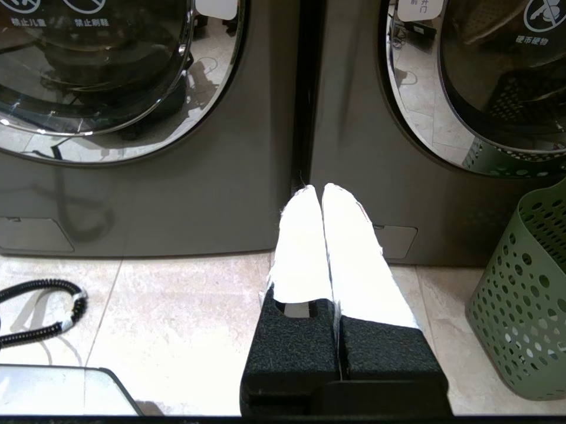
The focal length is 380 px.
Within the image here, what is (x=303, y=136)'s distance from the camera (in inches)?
26.90

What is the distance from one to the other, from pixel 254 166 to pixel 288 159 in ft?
0.212

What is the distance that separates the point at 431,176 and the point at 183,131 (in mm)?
418

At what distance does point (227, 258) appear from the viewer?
0.874 metres

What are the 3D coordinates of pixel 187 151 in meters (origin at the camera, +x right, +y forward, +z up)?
(-0.157, 0.638, 0.101)

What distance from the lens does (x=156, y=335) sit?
2.457 ft

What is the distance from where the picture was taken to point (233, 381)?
69.7 cm

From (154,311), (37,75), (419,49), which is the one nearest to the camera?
(419,49)

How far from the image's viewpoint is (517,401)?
68.1 centimetres

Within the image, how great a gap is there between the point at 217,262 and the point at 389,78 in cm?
54.1

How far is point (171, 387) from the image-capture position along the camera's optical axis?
686 mm

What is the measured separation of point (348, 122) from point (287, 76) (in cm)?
11.5

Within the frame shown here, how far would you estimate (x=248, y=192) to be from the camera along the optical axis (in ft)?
2.385

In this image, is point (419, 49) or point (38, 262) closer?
point (419, 49)

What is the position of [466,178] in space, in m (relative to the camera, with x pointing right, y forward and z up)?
(0.313, 0.650, 0.057)

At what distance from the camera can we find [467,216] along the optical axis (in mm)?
724

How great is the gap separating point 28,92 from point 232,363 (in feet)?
1.815

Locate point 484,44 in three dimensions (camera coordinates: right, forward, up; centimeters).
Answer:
(25.7, 48.6, 21.5)

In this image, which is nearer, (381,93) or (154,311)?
(381,93)

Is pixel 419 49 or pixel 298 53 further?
pixel 298 53

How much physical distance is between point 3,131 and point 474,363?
0.900 m

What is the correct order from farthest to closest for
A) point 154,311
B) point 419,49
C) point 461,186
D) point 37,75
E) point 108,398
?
point 154,311
point 461,186
point 37,75
point 419,49
point 108,398

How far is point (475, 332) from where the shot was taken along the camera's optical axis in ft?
2.521
